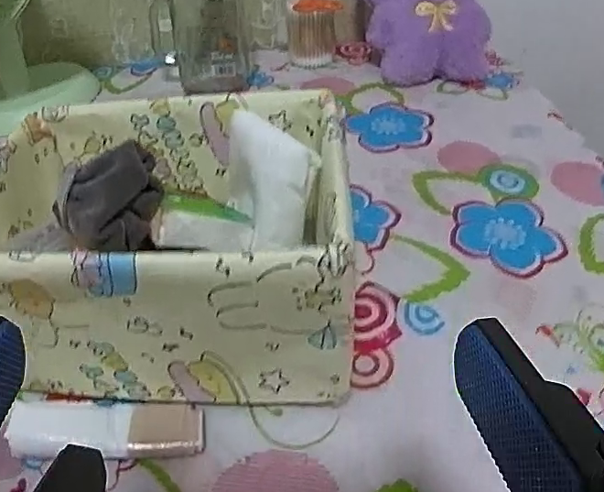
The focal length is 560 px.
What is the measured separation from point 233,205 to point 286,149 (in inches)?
2.57

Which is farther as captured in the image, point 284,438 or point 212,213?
point 212,213

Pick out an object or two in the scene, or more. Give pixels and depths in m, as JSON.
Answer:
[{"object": "white folded cloth", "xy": [271, 172], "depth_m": 0.285}, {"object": "white packet", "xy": [106, 429], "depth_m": 0.243}, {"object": "grey rolled sock", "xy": [106, 194], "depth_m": 0.255}, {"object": "pale yellow fabric basket", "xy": [152, 319], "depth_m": 0.227}]

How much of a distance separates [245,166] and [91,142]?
11.1 centimetres

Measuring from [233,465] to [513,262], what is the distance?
8.24 inches

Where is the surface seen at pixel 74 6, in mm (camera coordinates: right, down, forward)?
(-286, -298, 625)

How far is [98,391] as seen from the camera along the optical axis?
0.859ft

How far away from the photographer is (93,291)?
217mm

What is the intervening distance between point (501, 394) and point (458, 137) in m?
0.401

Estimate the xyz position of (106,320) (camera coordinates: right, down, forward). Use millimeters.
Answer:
(-82, 33, 229)

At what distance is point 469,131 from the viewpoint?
47.6 cm

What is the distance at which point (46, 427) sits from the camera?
240mm

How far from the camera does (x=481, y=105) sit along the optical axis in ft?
1.701

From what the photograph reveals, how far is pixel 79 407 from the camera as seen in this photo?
25.6 cm

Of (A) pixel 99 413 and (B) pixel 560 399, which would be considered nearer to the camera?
(B) pixel 560 399

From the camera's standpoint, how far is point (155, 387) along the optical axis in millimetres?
257

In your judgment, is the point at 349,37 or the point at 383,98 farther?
the point at 349,37

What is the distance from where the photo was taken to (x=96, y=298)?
0.219 metres
